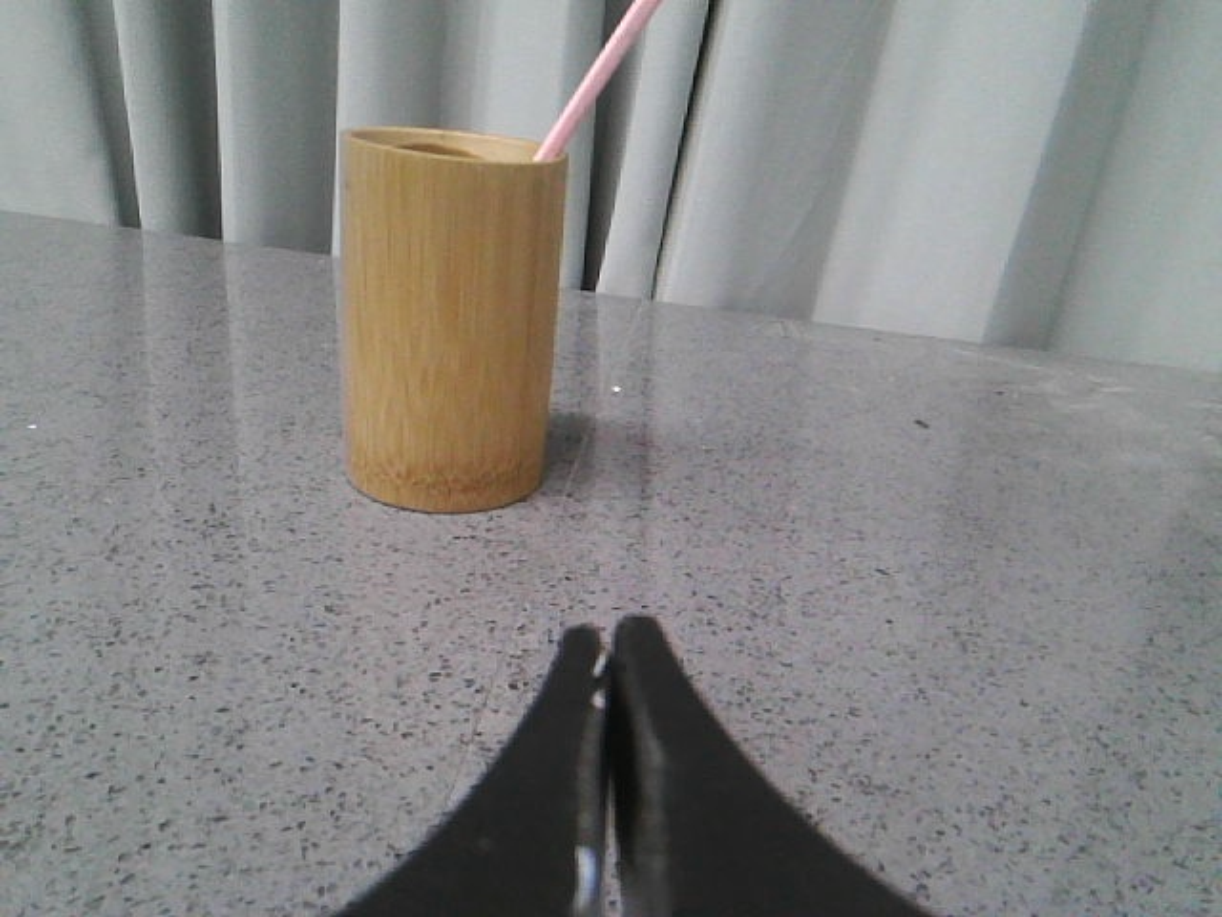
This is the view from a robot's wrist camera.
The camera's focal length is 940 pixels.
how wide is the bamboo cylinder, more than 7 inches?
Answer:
No
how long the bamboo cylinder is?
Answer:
5.8 inches
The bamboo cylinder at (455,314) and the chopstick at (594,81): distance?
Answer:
3.8 inches
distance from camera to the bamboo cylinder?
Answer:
12.4 inches
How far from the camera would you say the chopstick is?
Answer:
13.1 inches
